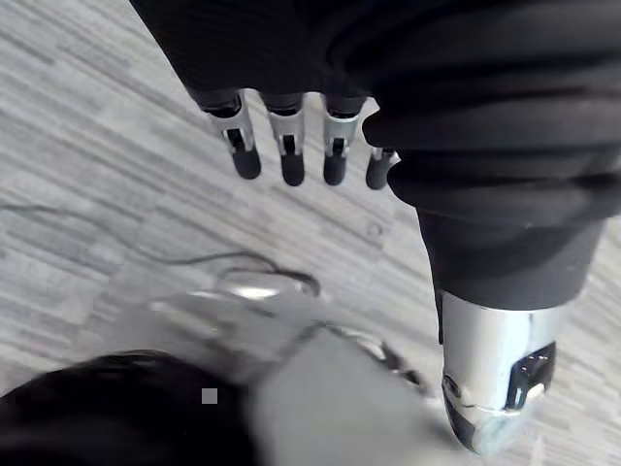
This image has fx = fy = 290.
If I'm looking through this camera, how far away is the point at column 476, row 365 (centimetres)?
11.0
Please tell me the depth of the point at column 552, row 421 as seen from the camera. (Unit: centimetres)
82.2
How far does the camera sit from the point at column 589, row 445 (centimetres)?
88.6
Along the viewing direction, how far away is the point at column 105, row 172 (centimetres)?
45.5
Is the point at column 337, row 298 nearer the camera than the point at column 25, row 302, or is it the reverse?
point at column 25, row 302
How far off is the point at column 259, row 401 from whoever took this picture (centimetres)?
25.5
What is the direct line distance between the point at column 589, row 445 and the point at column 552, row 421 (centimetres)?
22.2
